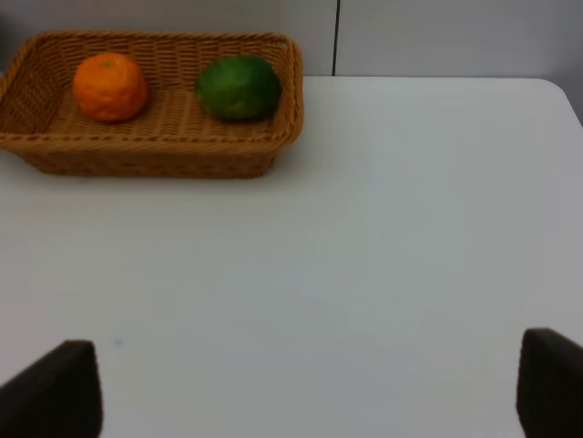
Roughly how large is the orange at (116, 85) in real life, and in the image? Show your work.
Real size ≈ 7.1 cm
Endpoints: (75, 99), (143, 77)
Size in the image = sqrt((143 - 75)^2 + (99 - 77)^2) = 71 px
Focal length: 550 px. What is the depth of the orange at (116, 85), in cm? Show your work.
Distance = focal length * real size / size in the image = 550 * 7.1 / 71 = 55.0 cm
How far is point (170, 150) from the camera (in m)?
0.481
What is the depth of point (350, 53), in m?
0.642
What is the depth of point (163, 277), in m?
0.463
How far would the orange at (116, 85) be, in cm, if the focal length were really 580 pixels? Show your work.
Distance = focal length * real size / size in the image = 580 * 7.1 / 71 = 58.0 cm
